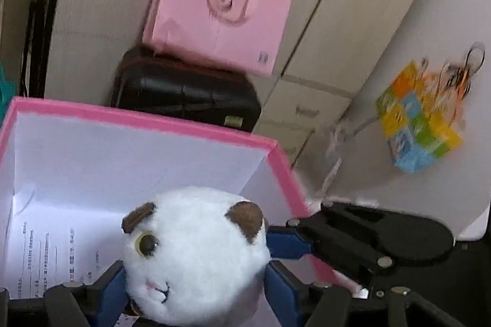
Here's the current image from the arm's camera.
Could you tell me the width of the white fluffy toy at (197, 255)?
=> About 6.0 centimetres.
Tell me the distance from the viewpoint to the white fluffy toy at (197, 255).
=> About 13.9 centimetres from the camera.
